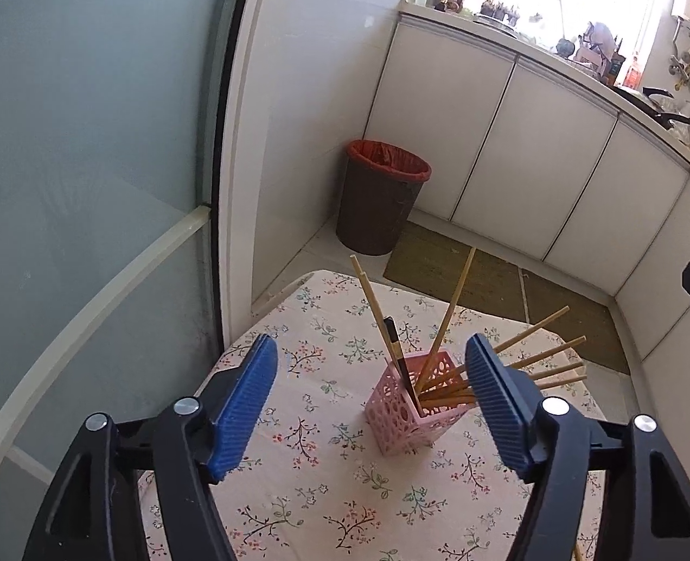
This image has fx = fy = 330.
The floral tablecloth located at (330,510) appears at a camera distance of 27.7 centimeters.
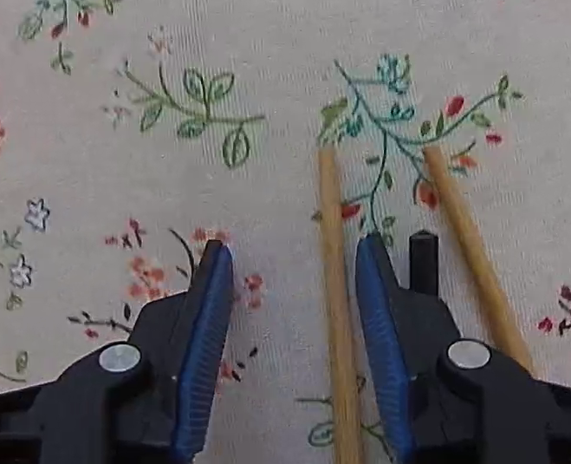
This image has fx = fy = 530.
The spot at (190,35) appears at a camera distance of 13.7 centimeters.
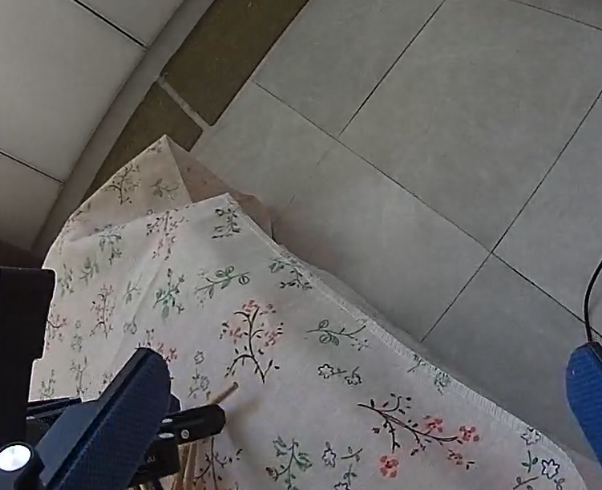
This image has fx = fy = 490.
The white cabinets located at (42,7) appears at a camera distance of 91.7 centimeters.
